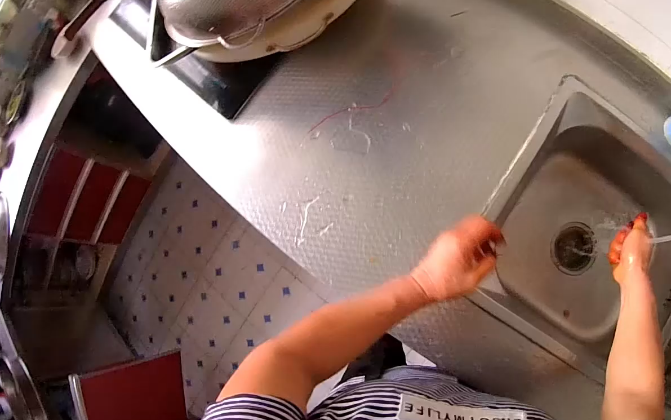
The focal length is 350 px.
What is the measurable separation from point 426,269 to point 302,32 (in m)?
0.39

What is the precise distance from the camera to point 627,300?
1.126ft

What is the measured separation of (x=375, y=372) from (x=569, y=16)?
73.3 centimetres

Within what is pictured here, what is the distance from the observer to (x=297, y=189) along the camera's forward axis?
21.27 inches

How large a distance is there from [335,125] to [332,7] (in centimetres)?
19.3

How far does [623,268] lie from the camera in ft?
1.24

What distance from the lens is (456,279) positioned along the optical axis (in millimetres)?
371

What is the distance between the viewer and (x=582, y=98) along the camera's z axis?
1.409ft

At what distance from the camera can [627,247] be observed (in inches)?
14.97

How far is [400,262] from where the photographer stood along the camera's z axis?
48.5 cm

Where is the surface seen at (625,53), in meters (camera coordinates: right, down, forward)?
(0.490, -0.270, 0.393)

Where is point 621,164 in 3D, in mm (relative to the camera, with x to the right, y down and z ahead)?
(526, -78, 479)

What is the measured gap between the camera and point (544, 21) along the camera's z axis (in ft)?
1.51

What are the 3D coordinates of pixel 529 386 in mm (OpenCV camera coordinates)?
(281, 279, 418)

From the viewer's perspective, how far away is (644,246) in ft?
1.16
